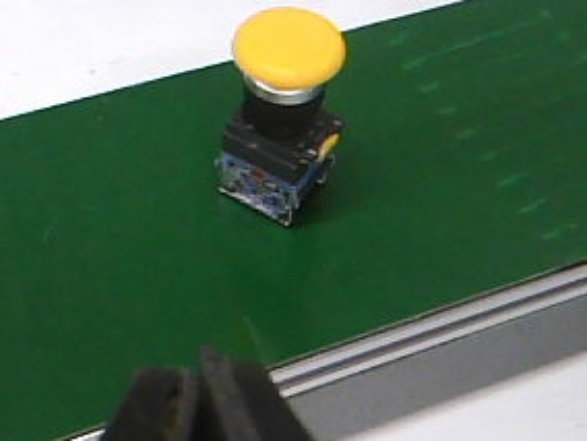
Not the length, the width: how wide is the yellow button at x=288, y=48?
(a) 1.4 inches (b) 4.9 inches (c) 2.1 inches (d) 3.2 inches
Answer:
a
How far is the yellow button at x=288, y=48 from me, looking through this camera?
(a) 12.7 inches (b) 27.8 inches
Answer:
a
